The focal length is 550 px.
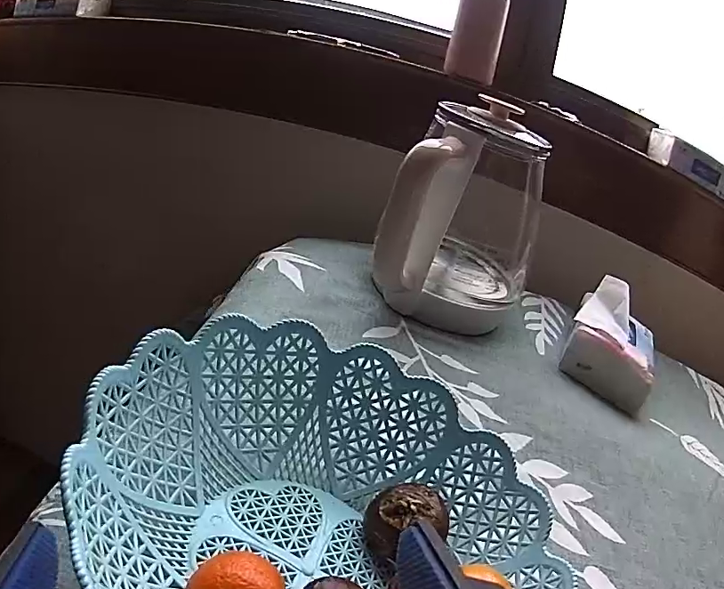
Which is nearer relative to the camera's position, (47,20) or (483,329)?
(483,329)

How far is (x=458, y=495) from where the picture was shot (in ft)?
0.86

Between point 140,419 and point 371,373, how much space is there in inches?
4.98

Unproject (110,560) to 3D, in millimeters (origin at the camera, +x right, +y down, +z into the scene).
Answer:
(-77, 83, 144)

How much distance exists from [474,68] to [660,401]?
0.44 m

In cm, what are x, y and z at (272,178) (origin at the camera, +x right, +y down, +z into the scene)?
(-11.1, -15.3, 70.1)

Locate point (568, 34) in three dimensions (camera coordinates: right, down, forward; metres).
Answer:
(0.342, -0.409, 0.747)

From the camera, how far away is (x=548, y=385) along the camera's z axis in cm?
44.9

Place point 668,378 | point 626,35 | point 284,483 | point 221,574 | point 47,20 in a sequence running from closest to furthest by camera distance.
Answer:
1. point 221,574
2. point 284,483
3. point 668,378
4. point 47,20
5. point 626,35

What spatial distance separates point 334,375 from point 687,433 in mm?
409

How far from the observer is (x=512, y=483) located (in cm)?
25.4

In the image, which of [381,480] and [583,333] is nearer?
[381,480]

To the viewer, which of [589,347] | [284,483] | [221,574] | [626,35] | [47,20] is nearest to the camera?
[221,574]

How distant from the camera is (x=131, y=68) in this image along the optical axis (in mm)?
664

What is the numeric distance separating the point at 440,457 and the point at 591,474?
15.6 cm

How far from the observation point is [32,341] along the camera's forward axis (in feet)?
2.71

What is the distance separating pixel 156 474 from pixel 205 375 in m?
0.05

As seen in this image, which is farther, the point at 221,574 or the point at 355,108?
the point at 355,108

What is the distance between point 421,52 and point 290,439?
2.125 ft

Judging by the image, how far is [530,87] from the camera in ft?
2.50

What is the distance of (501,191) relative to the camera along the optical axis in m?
0.47

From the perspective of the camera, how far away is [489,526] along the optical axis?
24.5 cm

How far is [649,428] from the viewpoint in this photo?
445 millimetres
